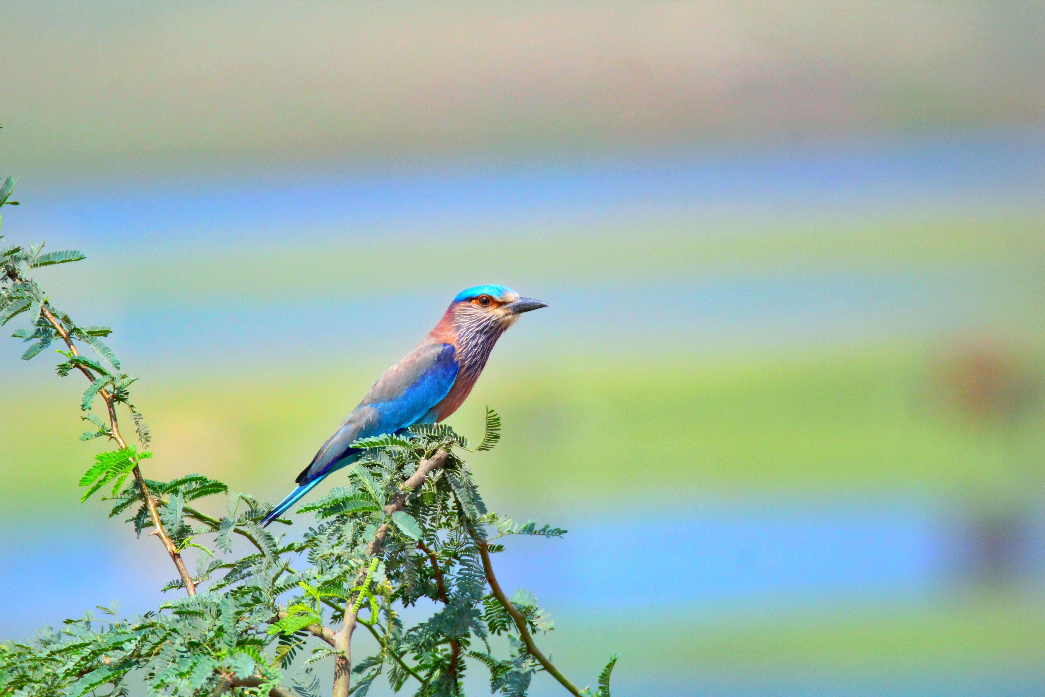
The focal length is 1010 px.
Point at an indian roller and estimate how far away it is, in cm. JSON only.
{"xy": [420, 379], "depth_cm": 84.7}
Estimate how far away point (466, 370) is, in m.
0.871
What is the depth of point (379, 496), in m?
0.482
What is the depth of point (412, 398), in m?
0.836
